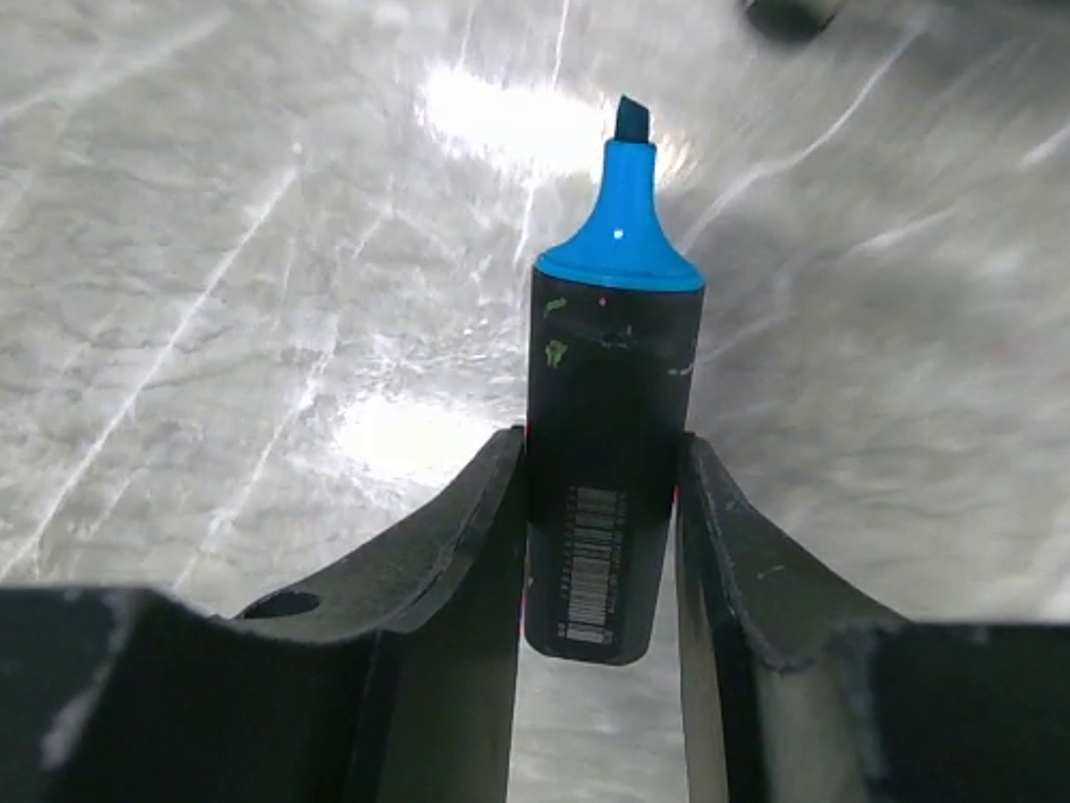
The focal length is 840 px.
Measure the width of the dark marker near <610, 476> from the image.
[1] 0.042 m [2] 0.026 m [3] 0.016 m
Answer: 2
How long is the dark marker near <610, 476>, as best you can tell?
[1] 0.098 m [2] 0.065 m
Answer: 1
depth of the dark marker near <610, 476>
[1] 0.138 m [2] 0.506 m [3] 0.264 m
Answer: 1
